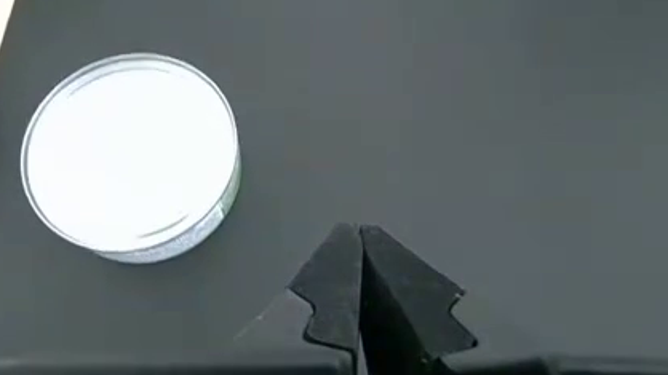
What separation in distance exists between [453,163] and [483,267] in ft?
0.165

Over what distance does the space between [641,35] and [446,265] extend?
17.8cm

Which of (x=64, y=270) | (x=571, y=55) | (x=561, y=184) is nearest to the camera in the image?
(x=64, y=270)

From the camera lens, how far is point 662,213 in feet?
0.832

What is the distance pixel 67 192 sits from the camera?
195 mm

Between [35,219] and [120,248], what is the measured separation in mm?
61

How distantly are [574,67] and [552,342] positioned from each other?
0.470ft

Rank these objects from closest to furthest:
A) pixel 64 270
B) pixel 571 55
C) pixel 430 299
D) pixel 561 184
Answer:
1. pixel 430 299
2. pixel 64 270
3. pixel 561 184
4. pixel 571 55

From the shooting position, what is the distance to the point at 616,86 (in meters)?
0.275

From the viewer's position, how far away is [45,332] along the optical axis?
0.684ft

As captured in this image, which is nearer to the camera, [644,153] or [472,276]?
[472,276]

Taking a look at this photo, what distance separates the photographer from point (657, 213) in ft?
0.831

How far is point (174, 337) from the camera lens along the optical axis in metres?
0.213

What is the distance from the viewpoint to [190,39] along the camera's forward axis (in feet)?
0.855

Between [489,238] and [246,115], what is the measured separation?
128 millimetres

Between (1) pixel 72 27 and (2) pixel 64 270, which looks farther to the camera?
(1) pixel 72 27

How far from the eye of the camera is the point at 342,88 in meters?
0.259

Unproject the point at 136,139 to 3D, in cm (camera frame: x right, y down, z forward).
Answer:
(-8.0, -1.9, 20.5)

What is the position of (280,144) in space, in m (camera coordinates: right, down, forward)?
(-0.026, -0.021, 0.246)

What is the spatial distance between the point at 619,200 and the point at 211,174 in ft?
0.629

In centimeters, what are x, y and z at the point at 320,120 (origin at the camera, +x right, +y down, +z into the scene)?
(-0.7, -3.3, 25.2)

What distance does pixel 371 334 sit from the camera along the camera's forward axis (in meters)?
0.088

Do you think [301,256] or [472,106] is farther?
[472,106]
